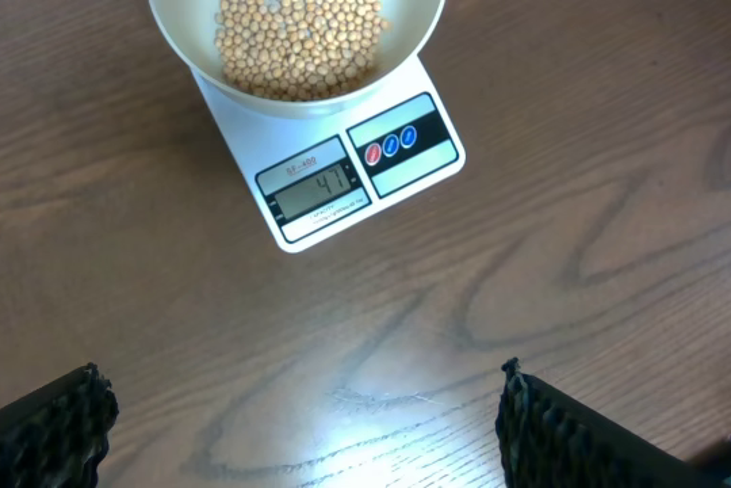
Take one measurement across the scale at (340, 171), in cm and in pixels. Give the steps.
Real size ≈ 15.0 cm
Opposite edges: (240, 167), (426, 73)
Apparent size = √((426 - 240)² + (167 - 73)²) = 208 px
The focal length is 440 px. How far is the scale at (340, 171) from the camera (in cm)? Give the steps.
Distance from the camera = focal length · real size / apparent size = 440 · 15.0 / 208 = 31.7 cm
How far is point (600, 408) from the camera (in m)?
0.32
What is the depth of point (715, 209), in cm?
33.4
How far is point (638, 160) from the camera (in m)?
0.34
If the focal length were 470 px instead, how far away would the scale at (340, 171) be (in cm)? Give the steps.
Distance from the camera = focal length · real size / apparent size = 470 · 15.0 / 208 = 33.9 cm
